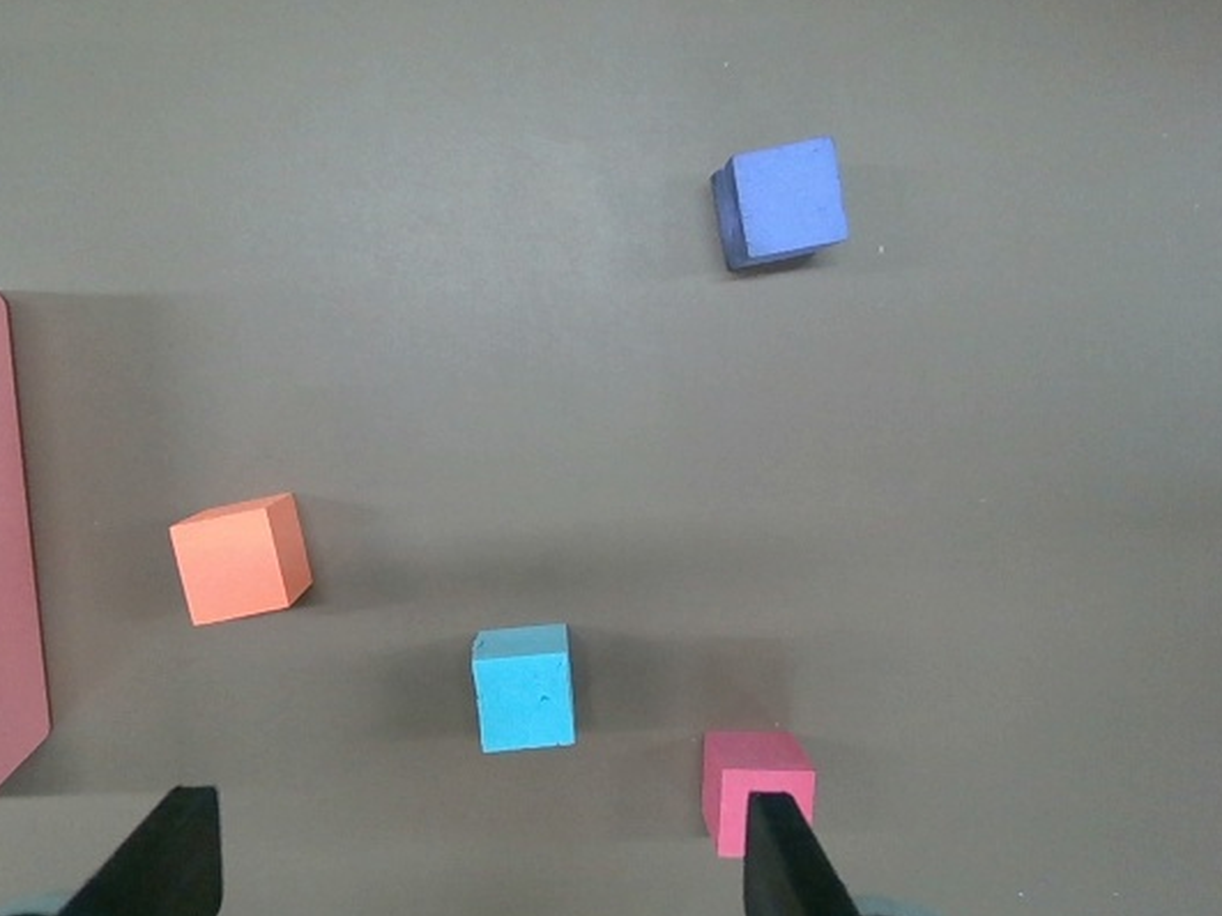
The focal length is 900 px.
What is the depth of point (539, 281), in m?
0.569
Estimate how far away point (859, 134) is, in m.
0.559
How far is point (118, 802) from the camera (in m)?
0.611
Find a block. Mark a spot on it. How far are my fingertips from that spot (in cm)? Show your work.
Where the fingertips would meet: at (487, 812), depth: about 16.4 cm
Block: at (242, 551), depth: about 52.8 cm
Forward = object depth - fingertip depth = 52.8 - 16.4 = 36.4 cm
Right of the fingertips: about -16.8 cm
Down from the fingertips: about -1.7 cm
Total distance = sqrt(forward^2 + right^2 + down^2) = sqrt(36.4^2 + (-16.8)^2 + (-1.7)^2) = 40.1 cm
